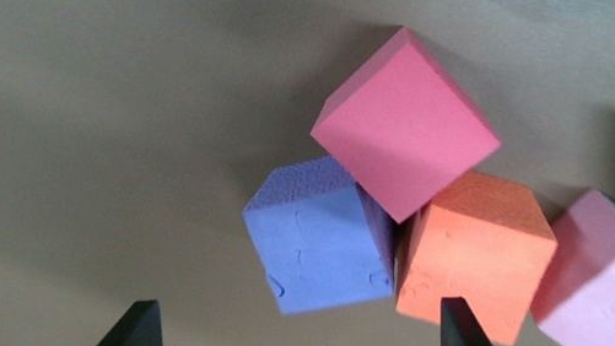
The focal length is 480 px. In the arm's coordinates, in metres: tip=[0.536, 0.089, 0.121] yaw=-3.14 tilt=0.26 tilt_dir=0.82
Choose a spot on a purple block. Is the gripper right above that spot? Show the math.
Purple block: at (321, 234)
Spot straight below the gripper: (331, 223)
Error right in the picture ≈ -0.006 m
Error up in the picture ≈ -0.006 m
Picture right, in the arm's axes = (cos(yaw), sin(yaw)) = (cos(-3.14), sin(-3.14)) = (-1.000, -0.002)
Picture up, in the arm's axes = (-sin(yaw), cos(yaw)) = (0.002, -1.000)
Move = error right × picture right + error up × picture up = -0.006 × (-1.000, -0.002) + (-0.006) × (0.002, -1.000) = (0.006, 0.006) m
Target = tip + move = (0.536, 0.089) + (0.006, 0.006) = (0.542, 0.095) m
Length of the move = √(0.006² + 0.006²) = 0.008 m
Lined up (within 0.02 m)? 0.008 < 0.02, so yes
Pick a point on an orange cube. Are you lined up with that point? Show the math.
Orange cube: at (479, 244)
Spot straight below the gripper: (331, 223)
Error right in the picture ≈ 0.066 m
Error up in the picture ≈ -0.006 m
Picture right, in the arm's axes = (cos(yaw), sin(yaw)) = (cos(-3.14), sin(-3.14)) = (-1.000, -0.002)
Picture up, in the arm's axes = (-sin(yaw), cos(yaw)) = (0.002, -1.000)
Move = error right × picture right + error up × picture up = 0.066 × (-1.000, -0.002) + (-0.006) × (0.002, -1.000) = (-0.066, 0.006) m
Target = tip + move = (0.536, 0.089) + (-0.066, 0.006) = (0.470, 0.095) m
Length of the move = √((-0.066)² + 0.006²) = 0.066 m
Lined up (within 0.02 m)? 0.066 ≥ 0.02, so no
